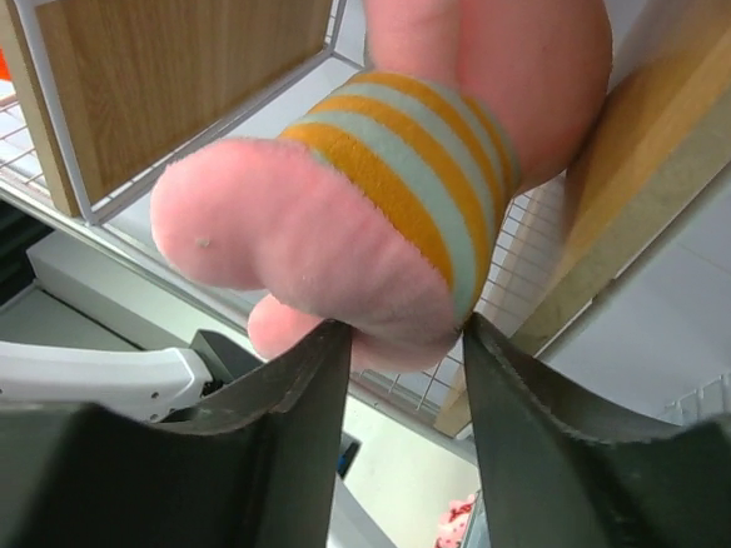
In camera coordinates, the pink stuffed toy at 413,167 has a depth of 5 inches.
